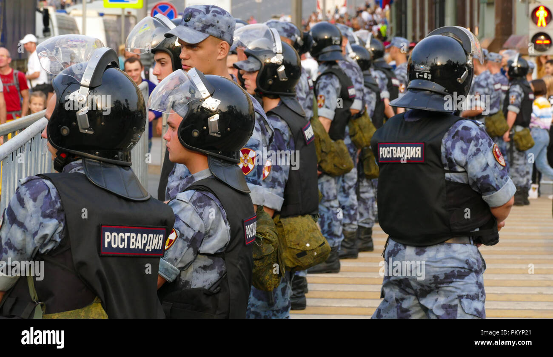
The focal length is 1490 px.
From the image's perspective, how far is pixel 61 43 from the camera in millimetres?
7703

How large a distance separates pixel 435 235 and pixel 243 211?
1.64m

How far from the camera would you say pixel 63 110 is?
542 centimetres

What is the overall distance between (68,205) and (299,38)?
11.2 meters

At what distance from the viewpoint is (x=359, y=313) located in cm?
1337

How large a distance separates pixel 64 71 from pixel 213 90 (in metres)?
1.02

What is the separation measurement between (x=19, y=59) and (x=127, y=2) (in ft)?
22.7

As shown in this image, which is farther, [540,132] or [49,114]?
[540,132]

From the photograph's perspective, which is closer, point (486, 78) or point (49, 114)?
point (49, 114)

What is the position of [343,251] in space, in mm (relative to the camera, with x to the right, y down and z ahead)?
(786, 856, 17484)

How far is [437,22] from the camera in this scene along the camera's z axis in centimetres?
5791

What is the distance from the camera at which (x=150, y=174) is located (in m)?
26.4

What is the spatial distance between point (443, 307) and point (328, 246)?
2640 millimetres

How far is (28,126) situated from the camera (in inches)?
345

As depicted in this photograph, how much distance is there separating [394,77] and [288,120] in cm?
1082

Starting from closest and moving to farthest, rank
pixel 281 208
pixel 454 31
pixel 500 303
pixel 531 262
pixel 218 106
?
pixel 218 106, pixel 454 31, pixel 281 208, pixel 500 303, pixel 531 262

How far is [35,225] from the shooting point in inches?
195

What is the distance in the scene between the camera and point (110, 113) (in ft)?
18.0

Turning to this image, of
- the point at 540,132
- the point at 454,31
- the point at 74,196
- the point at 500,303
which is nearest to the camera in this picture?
the point at 74,196

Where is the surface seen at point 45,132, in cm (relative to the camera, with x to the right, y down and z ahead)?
(-97, -19, 626)

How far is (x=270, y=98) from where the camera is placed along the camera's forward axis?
416 inches

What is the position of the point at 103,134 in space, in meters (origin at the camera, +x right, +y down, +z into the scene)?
(-0.64, -0.16, 5.48)

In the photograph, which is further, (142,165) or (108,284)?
(142,165)
